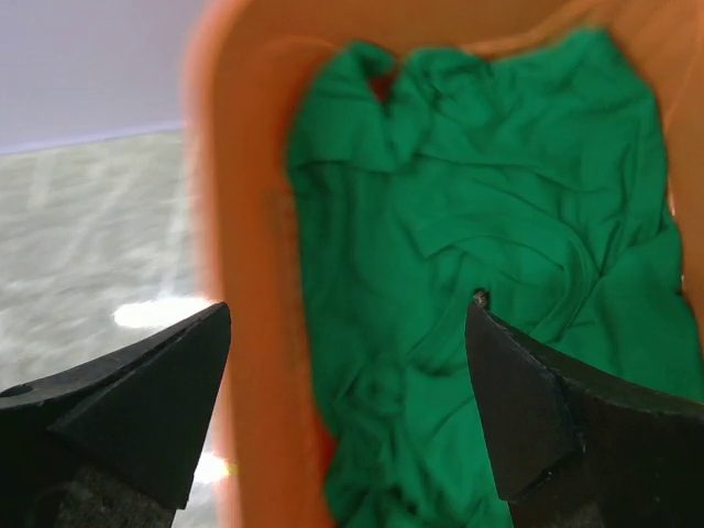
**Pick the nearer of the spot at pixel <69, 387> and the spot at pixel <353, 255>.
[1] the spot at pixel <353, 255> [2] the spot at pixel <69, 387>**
[2] the spot at pixel <69, 387>

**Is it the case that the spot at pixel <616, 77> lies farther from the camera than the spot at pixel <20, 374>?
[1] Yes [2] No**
[2] No

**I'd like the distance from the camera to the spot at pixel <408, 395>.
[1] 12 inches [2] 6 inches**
[1] 12 inches

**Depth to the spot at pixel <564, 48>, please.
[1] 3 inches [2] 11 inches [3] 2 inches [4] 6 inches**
[2] 11 inches

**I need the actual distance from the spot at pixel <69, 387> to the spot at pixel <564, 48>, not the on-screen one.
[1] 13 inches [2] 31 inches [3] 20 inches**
[1] 13 inches

